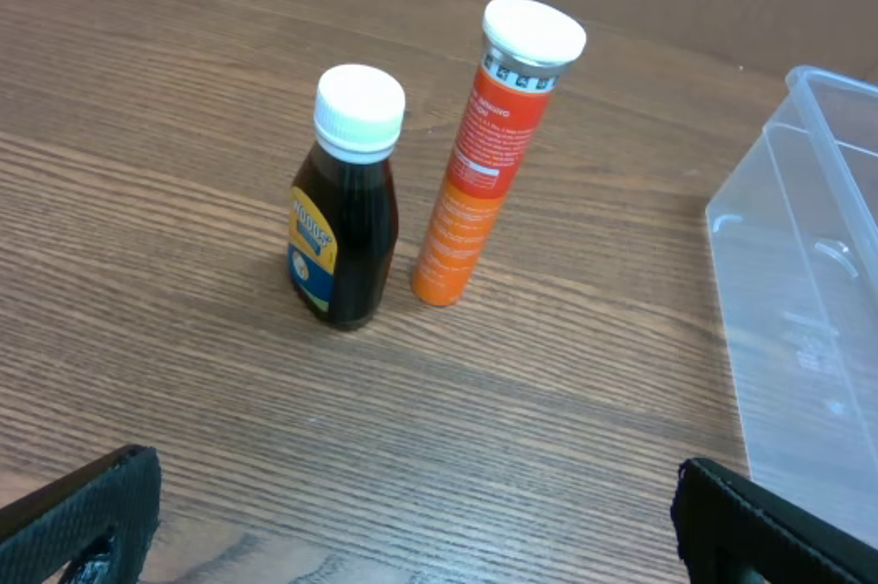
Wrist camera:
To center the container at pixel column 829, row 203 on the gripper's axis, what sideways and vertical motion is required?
7.3 in right, 0.0 in up.

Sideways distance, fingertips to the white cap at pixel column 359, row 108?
0.7 in left.

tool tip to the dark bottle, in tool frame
1.0 in left, 0.4 in up, 4.7 in forward.

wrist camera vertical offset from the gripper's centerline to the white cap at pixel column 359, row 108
1.9 in up.

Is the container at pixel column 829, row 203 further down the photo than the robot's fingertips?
No.

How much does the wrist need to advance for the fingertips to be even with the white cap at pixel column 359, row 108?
4.3 in.

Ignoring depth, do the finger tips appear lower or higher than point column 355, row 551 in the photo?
Higher.

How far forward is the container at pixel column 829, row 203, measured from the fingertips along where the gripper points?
6.3 in.

